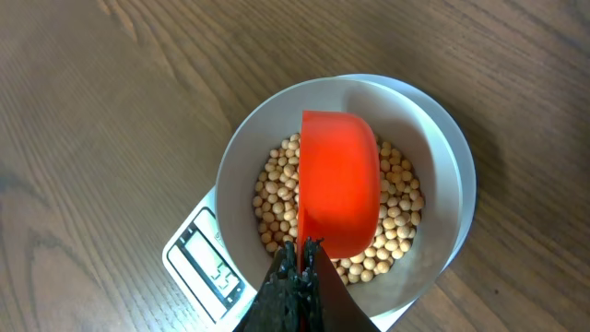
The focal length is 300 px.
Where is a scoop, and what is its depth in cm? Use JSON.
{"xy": [338, 160], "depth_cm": 10.6}
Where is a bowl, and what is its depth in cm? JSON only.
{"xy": [398, 120], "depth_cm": 16.2}
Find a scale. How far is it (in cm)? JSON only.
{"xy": [216, 289], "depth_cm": 21.8}
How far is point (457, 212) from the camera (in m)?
0.128
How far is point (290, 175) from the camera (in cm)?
18.4
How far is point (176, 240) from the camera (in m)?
0.235
